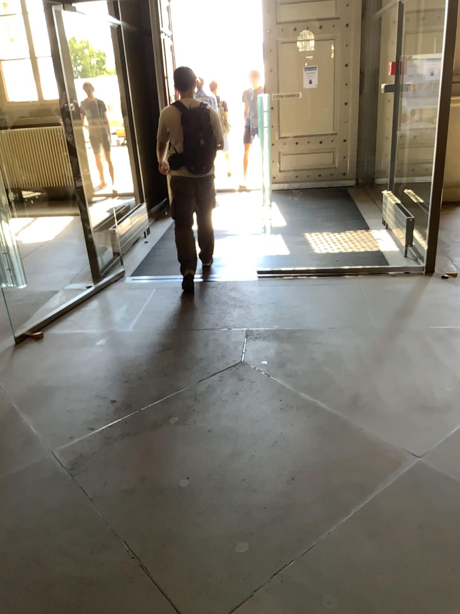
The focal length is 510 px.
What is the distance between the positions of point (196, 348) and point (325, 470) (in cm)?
139

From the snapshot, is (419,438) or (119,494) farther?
(419,438)

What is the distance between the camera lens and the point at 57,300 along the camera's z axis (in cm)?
433

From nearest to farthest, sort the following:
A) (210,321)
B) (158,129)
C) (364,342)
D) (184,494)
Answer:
(184,494)
(364,342)
(210,321)
(158,129)

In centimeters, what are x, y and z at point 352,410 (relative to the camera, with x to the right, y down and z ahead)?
(65, 58, 270)

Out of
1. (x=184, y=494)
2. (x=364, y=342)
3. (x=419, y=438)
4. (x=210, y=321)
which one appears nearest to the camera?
(x=184, y=494)

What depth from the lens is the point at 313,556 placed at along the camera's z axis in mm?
1896

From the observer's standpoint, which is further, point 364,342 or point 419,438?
point 364,342

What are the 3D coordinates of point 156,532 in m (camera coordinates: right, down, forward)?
(-0.29, 0.92, 2.04)

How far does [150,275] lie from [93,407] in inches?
84.3

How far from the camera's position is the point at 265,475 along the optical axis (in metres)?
2.31

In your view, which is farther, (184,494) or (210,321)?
(210,321)

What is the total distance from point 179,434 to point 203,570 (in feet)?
2.69

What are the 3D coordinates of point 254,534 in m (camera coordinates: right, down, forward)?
(0.10, 0.92, 2.00)

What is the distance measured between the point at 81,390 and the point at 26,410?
317 millimetres

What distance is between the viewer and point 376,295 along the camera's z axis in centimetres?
409

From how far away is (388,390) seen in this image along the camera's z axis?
2.83 m

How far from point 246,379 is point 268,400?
0.85 feet

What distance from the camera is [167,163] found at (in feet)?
14.5

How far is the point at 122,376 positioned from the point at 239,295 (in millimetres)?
1402

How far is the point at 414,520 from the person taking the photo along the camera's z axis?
2.01 m

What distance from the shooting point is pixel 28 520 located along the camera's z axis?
2.14 m

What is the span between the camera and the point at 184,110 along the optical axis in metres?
4.16
